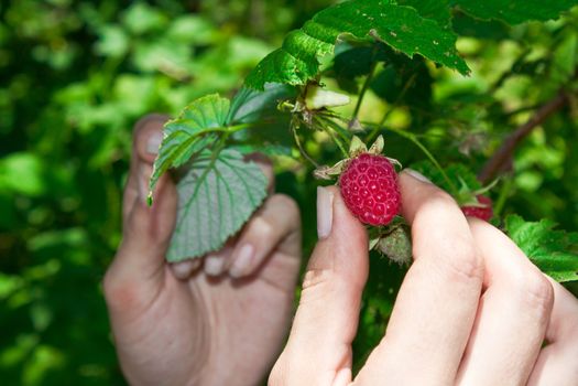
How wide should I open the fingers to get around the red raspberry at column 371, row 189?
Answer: 19 mm.
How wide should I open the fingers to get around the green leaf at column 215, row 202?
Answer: 24 mm.
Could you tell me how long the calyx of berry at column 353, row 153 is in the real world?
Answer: 21 mm.
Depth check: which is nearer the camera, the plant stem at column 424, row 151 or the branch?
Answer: The plant stem.
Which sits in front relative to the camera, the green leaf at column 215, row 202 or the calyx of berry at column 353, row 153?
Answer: The calyx of berry.
